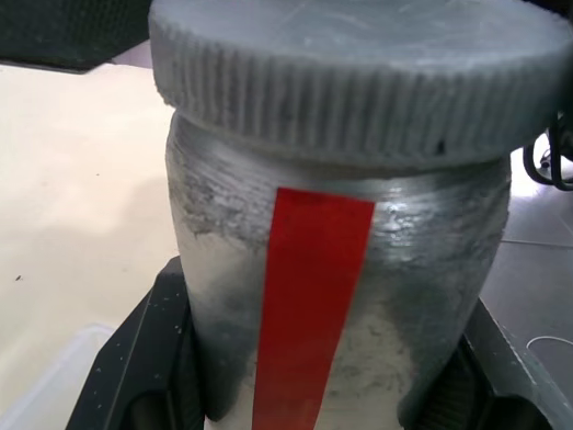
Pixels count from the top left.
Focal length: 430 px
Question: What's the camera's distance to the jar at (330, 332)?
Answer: 6 cm.

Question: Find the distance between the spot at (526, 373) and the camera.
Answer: 6 cm.

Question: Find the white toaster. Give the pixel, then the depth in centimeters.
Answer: I can't answer that: there isn't a white toaster in the photo.

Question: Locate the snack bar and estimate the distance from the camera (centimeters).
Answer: There isn't a snack bar in this view.

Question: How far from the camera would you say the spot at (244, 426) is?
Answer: 7 cm.

